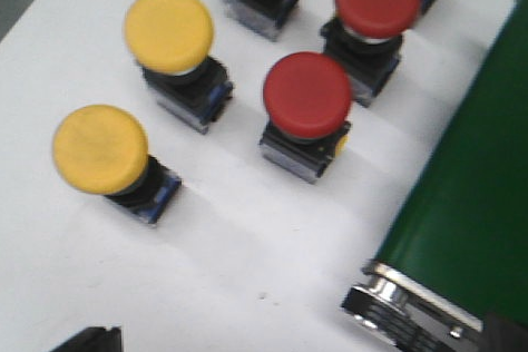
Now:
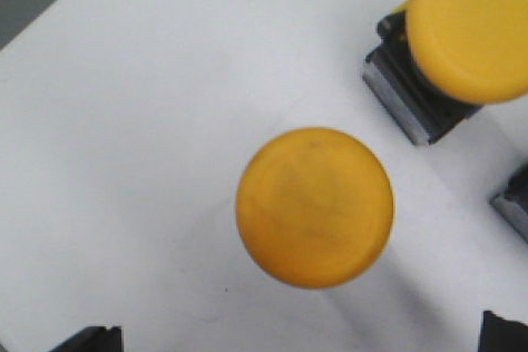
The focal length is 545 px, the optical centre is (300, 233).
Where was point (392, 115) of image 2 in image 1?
[183, 120]
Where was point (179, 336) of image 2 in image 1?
[76, 305]
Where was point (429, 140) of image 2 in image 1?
[201, 122]
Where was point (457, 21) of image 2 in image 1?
[148, 31]
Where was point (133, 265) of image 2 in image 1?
[32, 266]
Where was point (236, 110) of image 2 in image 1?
hidden
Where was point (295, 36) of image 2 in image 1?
[109, 92]
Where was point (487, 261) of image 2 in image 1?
[274, 193]
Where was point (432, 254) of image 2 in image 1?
[237, 199]
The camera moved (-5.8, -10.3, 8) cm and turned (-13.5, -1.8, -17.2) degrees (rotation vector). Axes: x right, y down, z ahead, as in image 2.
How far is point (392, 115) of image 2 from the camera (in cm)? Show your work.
In image 1: (183, 120)
Lens distortion: small
Without the rotation = (183, 120) rotated by (13.5, 1.8, 17.2) degrees = (253, -51)
Parallax in y = -51 - 115 = -166 px
Pixels from centre = -51 - 233 = -284 px
Depth = (focal length · move down - pixels from centre · move ahead) / parallax = (545 · (-10.3) - (-284) · 8) / (-166) = (-5613.5 - (-2272)) / (-166) = -3341.5 / (-166) = 20.1 cm
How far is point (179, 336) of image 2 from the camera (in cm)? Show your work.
In image 1: (76, 305)
Lens distortion: small
Without the rotation = (76, 305) rotated by (13.5, 1.8, 17.2) degrees = (101, 111)
Parallax in y = 111 - 336 = -225 px
Pixels from centre = 111 - 233 = -122 px
Depth = (focal length · move down - pixels from centre · move ahead) / parallax = (545 · (-10.3) - (-122) · 8) / (-225) = (-5613.5 - (-976)) / (-225) = -4637.5 / (-225) = 20.6 cm
